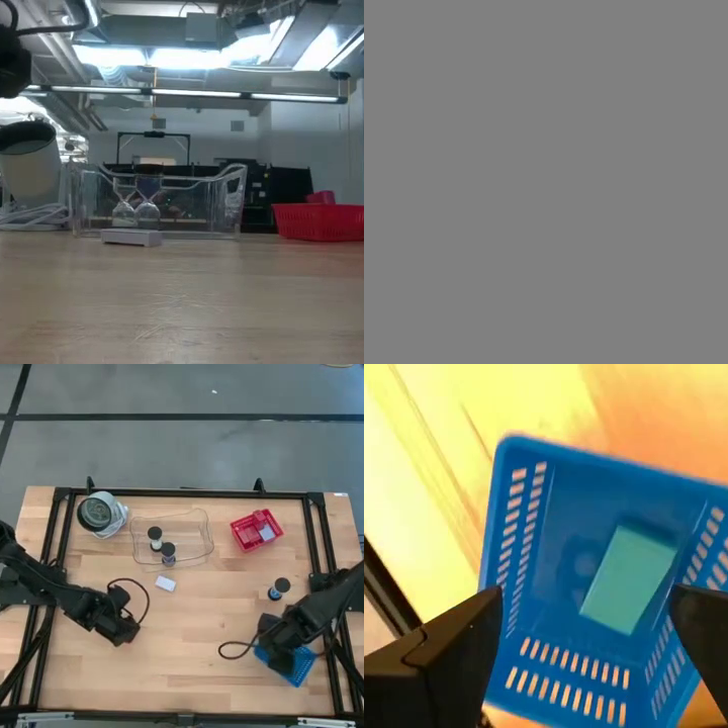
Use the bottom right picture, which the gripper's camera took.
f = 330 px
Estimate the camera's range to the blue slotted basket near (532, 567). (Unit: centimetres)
21.0 centimetres
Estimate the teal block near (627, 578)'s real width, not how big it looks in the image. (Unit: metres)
0.033 metres
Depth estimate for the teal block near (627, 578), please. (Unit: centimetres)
18.2 centimetres
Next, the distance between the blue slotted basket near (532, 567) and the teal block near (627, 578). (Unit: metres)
0.062 metres
